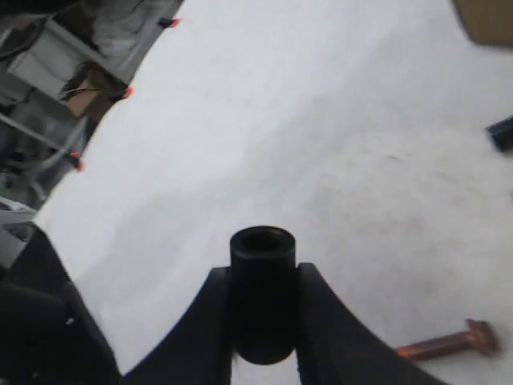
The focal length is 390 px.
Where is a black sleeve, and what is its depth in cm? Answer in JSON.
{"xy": [264, 310], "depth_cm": 10.3}
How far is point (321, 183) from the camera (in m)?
0.37
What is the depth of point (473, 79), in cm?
32.9
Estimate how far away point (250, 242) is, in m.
0.11
